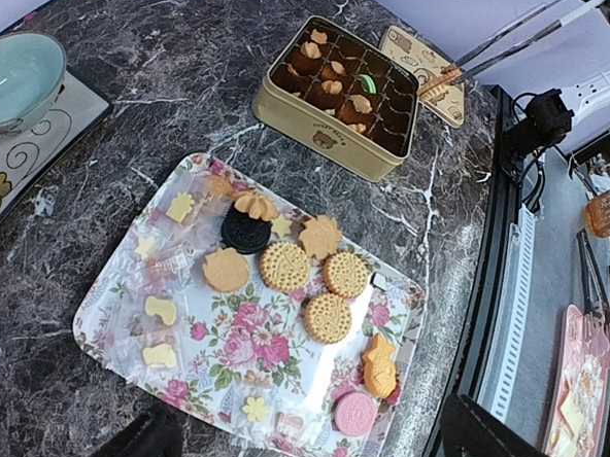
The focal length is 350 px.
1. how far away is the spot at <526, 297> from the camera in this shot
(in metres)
0.469 metres
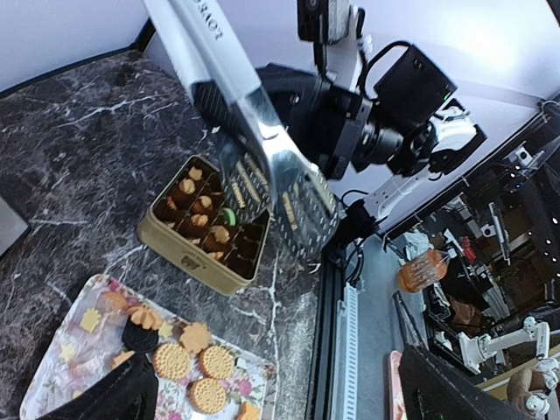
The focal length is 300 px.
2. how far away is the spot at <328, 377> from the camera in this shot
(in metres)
0.478 metres
